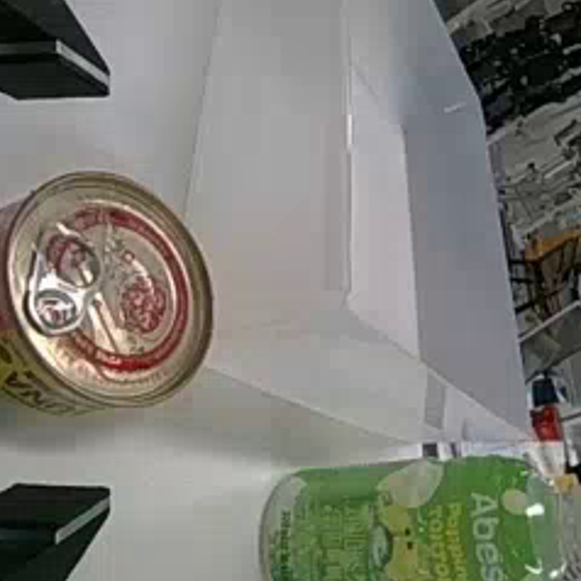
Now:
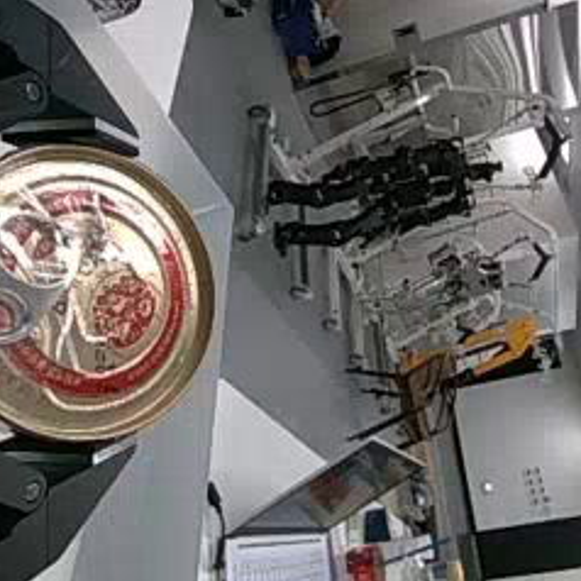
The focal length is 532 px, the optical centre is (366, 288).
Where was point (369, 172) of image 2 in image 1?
[497, 50]
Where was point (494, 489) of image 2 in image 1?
out of view
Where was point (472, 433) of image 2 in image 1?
out of view
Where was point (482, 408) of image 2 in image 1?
out of view
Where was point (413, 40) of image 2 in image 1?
out of view
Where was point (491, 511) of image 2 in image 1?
out of view
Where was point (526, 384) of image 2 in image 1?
out of view
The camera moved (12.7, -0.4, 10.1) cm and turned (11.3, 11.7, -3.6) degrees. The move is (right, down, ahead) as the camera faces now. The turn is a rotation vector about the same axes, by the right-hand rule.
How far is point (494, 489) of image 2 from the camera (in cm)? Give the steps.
Match in image 1: out of view, so can't triangulate
Depth ≈ 718.4 cm
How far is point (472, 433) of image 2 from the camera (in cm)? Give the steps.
Match in image 1: out of view, so can't triangulate
Depth ≈ 748.9 cm
